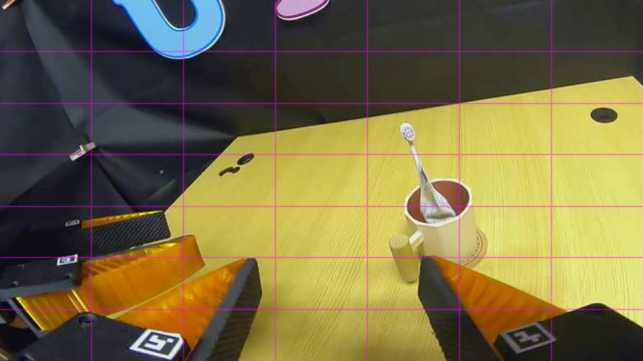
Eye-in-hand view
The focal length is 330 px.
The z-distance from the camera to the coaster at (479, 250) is 35.7 cm.
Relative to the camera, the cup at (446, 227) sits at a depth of 30.8 cm.
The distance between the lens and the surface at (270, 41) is 61.6 cm.
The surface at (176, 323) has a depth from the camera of 9.7 cm.
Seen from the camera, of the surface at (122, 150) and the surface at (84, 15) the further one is the surface at (122, 150).
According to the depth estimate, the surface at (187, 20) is 60.5 cm from the camera.
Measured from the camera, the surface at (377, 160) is 61.4 cm away.
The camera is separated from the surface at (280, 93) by 74.3 cm.
